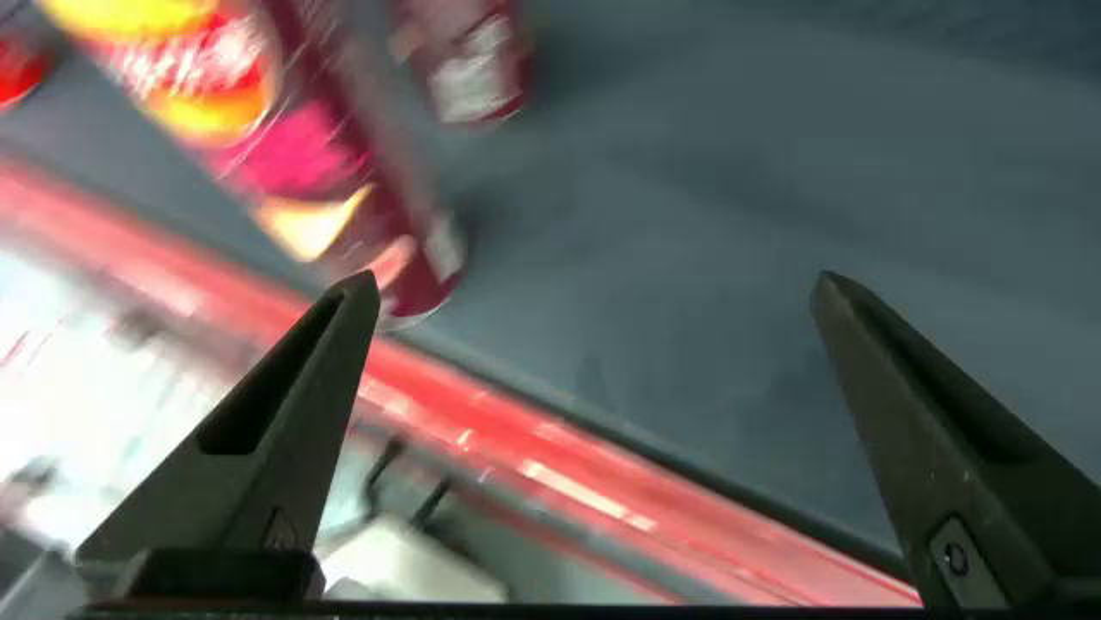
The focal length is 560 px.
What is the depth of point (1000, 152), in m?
0.30
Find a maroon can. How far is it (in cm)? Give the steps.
Location: (465, 45)
Opposite edges: (412, 62), (527, 62)
Span in the image = 527 - 412 = 115 px
Real span ≈ 6.3 cm
Distance = focal length * real span / span in the image = 560 * 6.3 / 115 = 30.7 cm
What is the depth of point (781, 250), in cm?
28.1
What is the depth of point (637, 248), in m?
0.29
